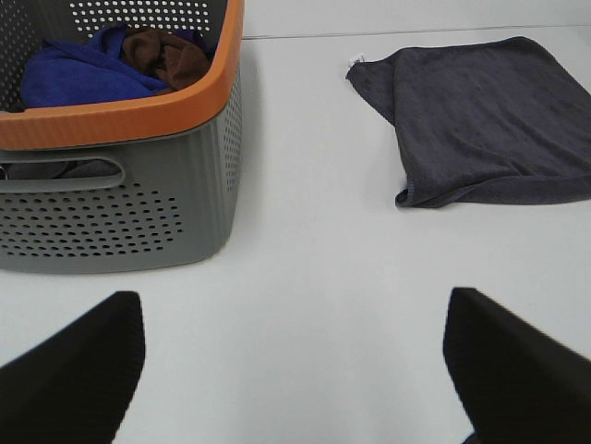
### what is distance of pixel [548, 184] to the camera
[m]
0.477 metres

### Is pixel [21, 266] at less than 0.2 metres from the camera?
No

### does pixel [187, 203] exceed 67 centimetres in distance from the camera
No

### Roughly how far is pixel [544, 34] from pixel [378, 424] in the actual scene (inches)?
26.4 inches

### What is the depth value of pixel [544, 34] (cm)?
72.9 centimetres

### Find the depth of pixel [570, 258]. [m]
0.436 metres

